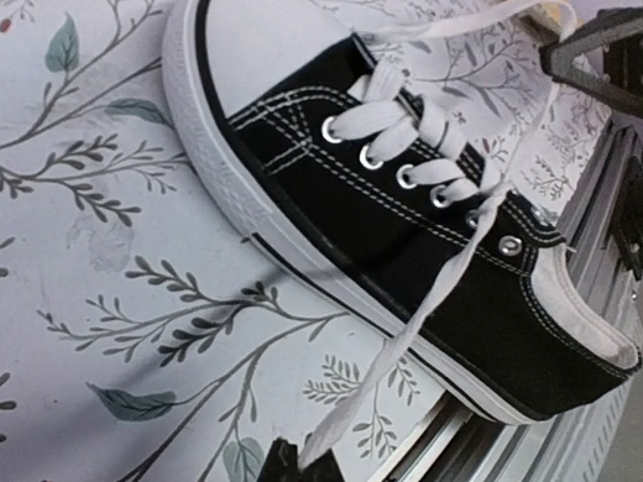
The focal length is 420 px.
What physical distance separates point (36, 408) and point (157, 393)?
0.131 ft

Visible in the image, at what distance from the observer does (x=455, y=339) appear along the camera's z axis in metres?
0.154

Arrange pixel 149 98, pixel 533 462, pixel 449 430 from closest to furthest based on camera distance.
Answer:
1. pixel 149 98
2. pixel 449 430
3. pixel 533 462

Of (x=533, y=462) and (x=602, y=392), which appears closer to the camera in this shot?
(x=602, y=392)

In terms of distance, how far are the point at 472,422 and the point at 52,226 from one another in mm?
200

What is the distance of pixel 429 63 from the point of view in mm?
247

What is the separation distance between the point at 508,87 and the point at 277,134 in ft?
0.816

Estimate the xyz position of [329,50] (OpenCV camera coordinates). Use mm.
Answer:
(3, -68, 140)

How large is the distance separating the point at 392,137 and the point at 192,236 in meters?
0.078

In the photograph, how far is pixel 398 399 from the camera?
167 millimetres

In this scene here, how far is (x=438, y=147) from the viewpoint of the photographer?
0.488 feet

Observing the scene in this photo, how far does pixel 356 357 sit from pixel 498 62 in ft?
0.885

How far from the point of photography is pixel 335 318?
0.163 m

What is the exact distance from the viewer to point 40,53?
127 millimetres

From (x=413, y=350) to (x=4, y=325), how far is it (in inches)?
5.77

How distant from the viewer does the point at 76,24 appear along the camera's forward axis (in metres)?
0.137

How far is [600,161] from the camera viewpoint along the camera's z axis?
38.0 centimetres

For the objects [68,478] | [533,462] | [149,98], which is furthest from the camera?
[533,462]

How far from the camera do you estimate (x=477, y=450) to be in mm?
183

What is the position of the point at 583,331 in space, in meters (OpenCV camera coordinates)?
(0.119, 0.041, 0.163)

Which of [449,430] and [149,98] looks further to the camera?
[449,430]

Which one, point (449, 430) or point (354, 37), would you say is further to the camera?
point (449, 430)

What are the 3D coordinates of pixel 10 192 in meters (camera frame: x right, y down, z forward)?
(-0.102, -0.016, 0.112)
